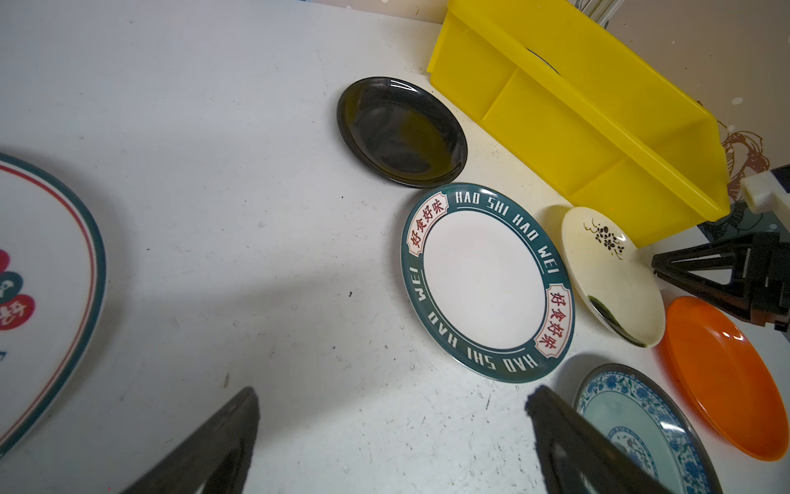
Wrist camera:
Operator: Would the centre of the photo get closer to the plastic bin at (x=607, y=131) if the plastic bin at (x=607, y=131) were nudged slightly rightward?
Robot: no
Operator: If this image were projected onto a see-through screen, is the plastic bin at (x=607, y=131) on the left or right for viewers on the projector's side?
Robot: right
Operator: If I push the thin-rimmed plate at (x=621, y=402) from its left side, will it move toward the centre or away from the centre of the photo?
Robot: away from the centre
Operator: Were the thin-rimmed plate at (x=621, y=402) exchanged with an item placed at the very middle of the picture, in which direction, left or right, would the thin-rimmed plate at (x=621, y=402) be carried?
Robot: left
